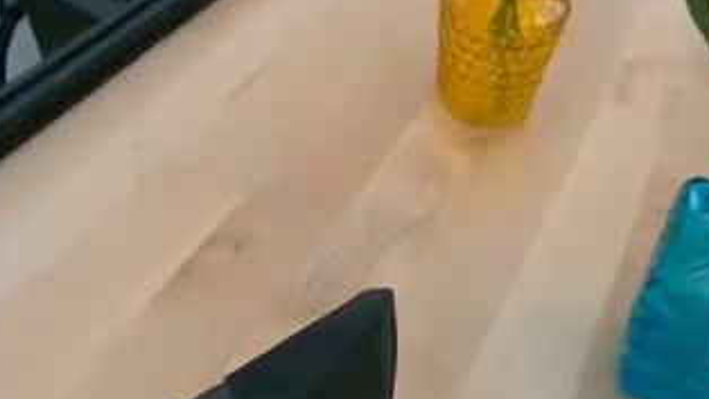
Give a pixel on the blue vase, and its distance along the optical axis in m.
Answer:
[685,314], 0.262 m

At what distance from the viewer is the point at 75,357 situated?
1.093 feet

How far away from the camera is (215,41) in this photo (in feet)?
1.570

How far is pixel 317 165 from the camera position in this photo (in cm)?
41.3

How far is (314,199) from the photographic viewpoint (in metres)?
0.396

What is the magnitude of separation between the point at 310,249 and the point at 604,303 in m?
0.150

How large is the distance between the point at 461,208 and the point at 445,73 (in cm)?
9.0

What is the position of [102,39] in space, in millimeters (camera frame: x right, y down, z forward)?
(-139, -91, 448)

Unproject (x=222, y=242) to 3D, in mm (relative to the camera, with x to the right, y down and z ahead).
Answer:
(-62, 21, 375)

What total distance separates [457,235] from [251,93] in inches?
6.04

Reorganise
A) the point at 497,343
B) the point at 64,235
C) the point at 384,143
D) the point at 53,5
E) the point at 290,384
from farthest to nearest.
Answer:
the point at 53,5
the point at 384,143
the point at 64,235
the point at 497,343
the point at 290,384

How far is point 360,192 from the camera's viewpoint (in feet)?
1.312

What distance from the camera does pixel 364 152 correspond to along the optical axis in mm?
421

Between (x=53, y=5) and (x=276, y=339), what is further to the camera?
(x=53, y=5)

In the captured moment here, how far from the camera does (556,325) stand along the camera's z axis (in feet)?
1.139

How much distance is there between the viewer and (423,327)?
0.346m

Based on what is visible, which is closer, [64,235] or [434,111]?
[64,235]

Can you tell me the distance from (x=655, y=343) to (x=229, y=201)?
0.223 metres
